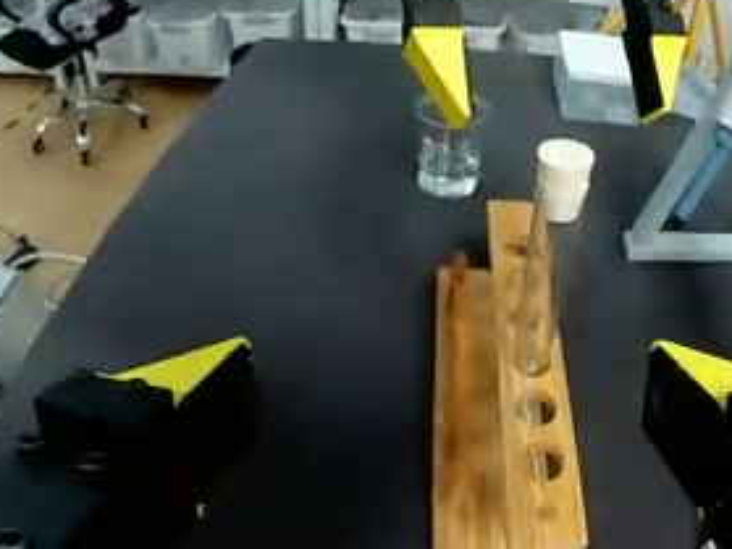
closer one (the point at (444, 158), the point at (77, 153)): the point at (444, 158)
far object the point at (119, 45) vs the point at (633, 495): the point at (119, 45)
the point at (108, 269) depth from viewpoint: 0.46m
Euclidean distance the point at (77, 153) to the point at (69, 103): 0.46m
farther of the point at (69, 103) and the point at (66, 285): the point at (69, 103)
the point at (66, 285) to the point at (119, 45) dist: 1.25m
